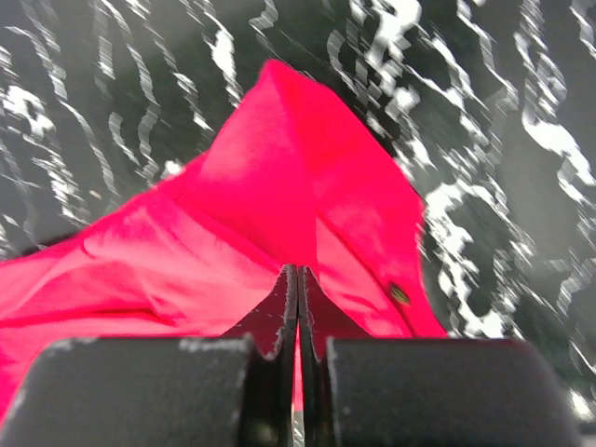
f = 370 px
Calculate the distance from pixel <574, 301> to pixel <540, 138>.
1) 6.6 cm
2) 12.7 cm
2) 12.7 cm
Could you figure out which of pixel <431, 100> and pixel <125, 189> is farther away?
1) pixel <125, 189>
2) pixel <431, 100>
1) pixel <125, 189>
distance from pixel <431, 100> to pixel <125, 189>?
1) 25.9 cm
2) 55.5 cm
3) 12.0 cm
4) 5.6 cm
1) 25.9 cm
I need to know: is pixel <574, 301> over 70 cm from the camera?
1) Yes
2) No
2) No
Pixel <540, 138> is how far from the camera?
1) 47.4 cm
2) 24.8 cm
2) 24.8 cm
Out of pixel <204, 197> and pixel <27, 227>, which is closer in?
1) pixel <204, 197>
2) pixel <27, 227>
1) pixel <204, 197>
